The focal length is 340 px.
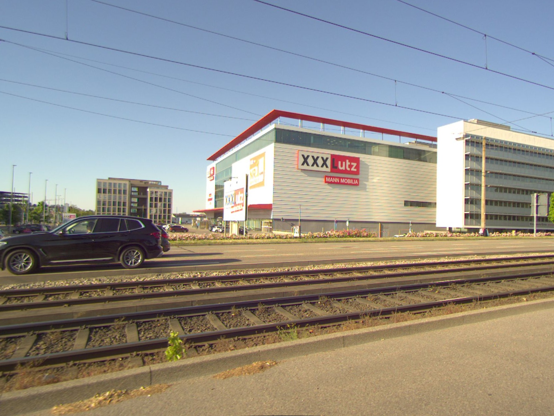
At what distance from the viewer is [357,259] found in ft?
42.6

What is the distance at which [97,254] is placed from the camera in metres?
10.5

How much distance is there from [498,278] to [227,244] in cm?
1495

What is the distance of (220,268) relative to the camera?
10.5 m

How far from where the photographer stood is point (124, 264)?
9891mm

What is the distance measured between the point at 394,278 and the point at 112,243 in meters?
8.39

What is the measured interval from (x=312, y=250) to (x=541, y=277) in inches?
347

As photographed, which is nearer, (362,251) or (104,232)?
(104,232)

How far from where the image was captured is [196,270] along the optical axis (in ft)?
33.2

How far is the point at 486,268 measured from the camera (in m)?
10.8

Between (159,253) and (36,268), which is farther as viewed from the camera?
(159,253)

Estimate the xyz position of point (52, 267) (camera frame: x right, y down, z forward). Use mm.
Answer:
(-6522, 1662, 10065)

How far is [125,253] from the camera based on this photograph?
432 inches

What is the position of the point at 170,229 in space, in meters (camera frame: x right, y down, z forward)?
(-3.59, 0.70, 11.58)

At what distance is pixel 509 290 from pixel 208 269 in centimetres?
786

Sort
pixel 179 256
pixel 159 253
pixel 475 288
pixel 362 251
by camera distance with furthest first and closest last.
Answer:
pixel 362 251 > pixel 179 256 > pixel 159 253 > pixel 475 288

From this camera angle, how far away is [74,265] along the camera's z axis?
418 inches

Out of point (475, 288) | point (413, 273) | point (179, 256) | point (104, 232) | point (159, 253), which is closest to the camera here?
point (475, 288)

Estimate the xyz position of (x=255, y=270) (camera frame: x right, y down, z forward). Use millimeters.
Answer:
(-624, 1760, 9988)

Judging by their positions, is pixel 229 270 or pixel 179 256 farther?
pixel 179 256

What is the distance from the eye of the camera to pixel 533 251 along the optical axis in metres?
17.5

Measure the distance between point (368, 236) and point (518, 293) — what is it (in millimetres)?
24442

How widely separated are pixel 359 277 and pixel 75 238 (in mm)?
8340
